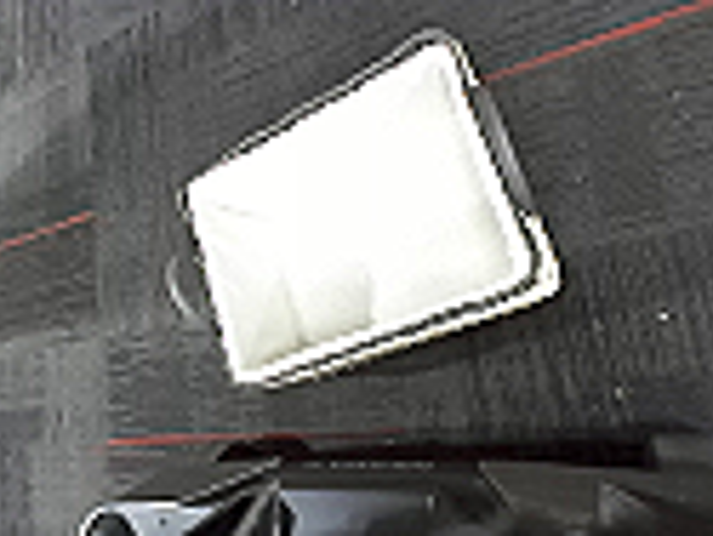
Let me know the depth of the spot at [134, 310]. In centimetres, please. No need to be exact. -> 94 centimetres
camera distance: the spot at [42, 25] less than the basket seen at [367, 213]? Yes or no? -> no
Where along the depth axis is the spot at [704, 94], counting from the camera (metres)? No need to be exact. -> 0.54 metres
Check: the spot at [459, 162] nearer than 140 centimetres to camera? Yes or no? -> yes
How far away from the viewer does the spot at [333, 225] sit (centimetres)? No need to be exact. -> 73 centimetres
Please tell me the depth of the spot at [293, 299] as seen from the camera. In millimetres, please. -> 749 millimetres
